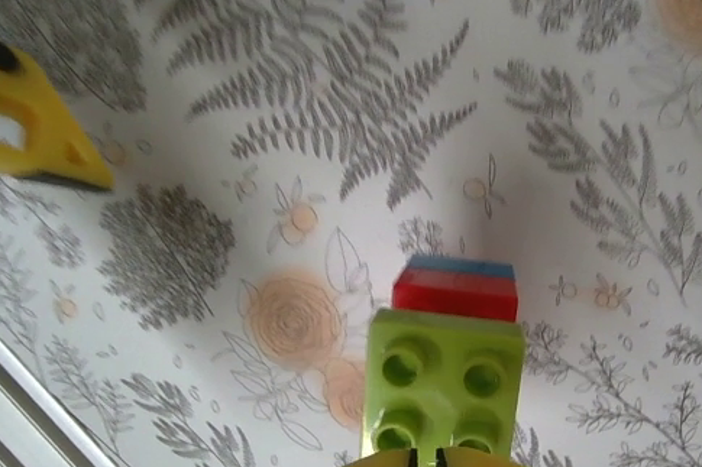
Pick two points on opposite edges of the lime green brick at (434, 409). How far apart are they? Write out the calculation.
Real size ≈ 3.3 cm
Opposite edges: (365, 401), (514, 419)
Size in pixels = √((514 − 365)² + (419 − 401)²) = 150 px
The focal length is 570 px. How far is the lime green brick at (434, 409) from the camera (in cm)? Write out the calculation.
Depth = focal length × real size / size in pixels = 570 × 3.3 / 150 = 12.5 cm
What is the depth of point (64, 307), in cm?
24.2
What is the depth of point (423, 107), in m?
0.21
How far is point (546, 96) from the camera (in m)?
0.20
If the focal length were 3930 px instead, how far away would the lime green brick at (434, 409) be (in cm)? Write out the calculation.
Depth = focal length × real size / size in pixels = 3930 × 3.3 / 150 = 86.5 cm
